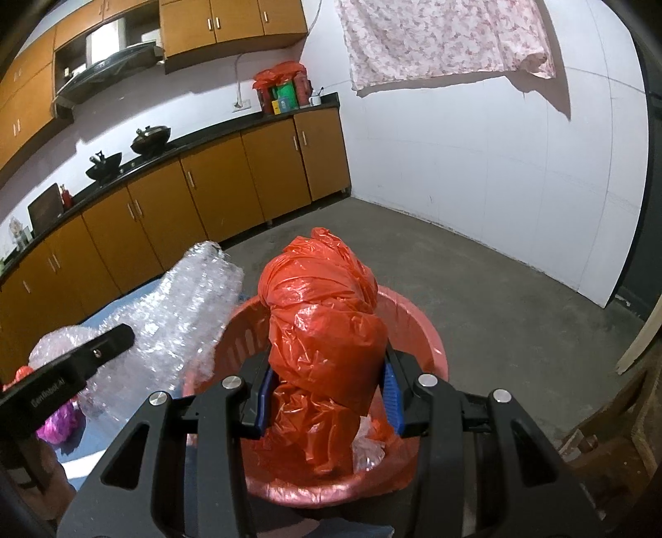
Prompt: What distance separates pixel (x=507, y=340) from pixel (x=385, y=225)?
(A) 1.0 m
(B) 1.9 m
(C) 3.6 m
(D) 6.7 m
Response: (A)

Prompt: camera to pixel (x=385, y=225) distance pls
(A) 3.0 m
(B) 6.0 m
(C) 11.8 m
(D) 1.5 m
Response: (D)

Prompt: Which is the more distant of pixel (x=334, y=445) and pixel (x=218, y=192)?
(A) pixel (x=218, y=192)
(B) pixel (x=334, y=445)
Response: (A)

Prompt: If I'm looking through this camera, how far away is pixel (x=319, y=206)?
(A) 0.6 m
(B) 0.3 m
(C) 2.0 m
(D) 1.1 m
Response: (C)

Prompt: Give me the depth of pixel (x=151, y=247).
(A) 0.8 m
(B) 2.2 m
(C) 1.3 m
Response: (C)

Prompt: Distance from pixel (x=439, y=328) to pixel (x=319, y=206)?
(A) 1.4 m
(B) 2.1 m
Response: (A)

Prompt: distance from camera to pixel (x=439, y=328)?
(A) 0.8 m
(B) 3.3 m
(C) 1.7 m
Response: (A)

